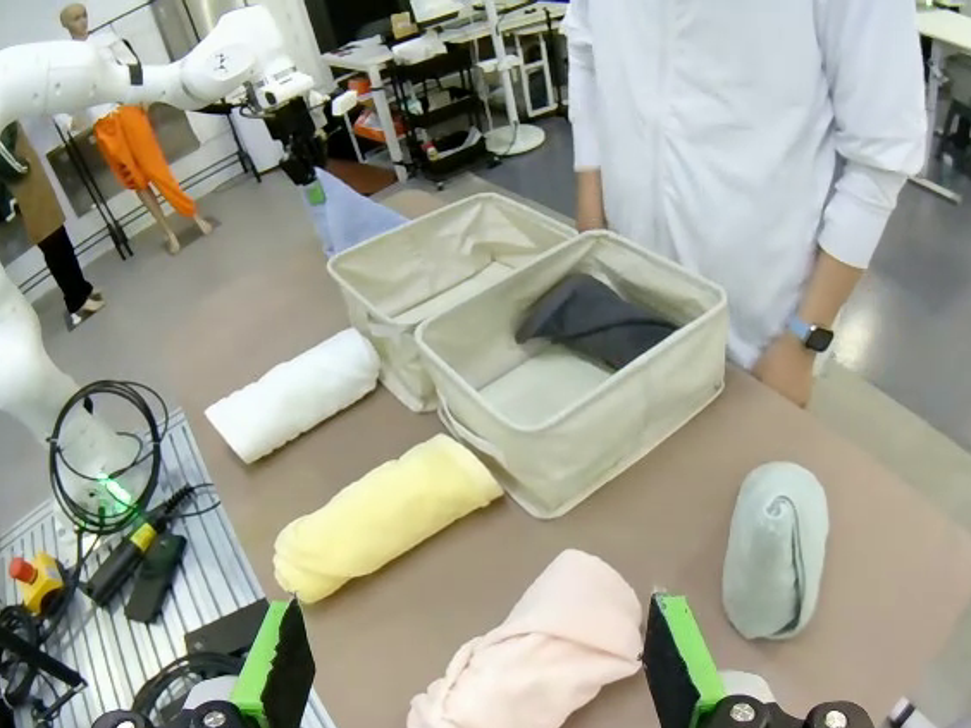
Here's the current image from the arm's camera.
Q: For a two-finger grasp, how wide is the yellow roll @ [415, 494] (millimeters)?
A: 84 mm
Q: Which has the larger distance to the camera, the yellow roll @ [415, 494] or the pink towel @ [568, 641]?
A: the yellow roll
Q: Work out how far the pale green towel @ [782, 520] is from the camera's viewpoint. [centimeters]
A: 36.4 cm
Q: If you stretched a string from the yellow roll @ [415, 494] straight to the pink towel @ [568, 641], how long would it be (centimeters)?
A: 21.5 cm
